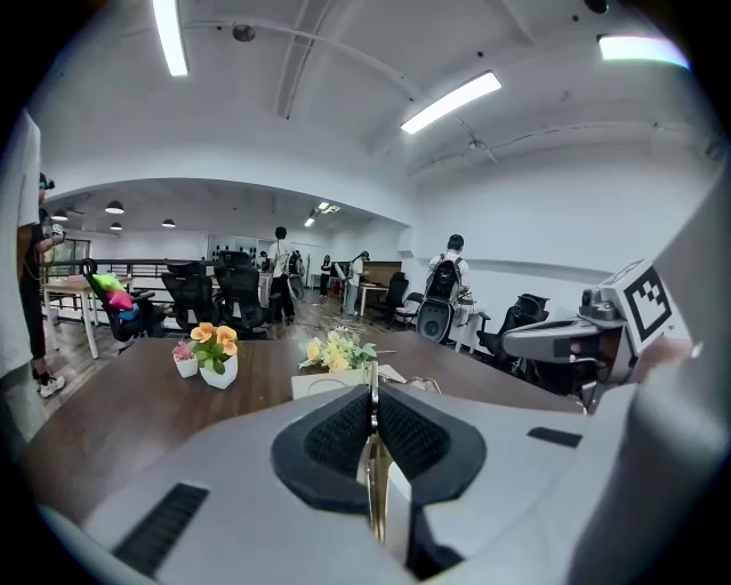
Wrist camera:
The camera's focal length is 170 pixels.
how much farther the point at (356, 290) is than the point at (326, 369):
343.9 cm
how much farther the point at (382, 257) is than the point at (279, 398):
400.8 cm
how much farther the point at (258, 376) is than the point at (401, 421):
28.8 cm
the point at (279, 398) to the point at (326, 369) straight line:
15.1 cm
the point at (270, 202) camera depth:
386.9 cm
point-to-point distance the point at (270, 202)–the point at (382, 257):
332.8 cm
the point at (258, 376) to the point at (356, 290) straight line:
353.0 cm
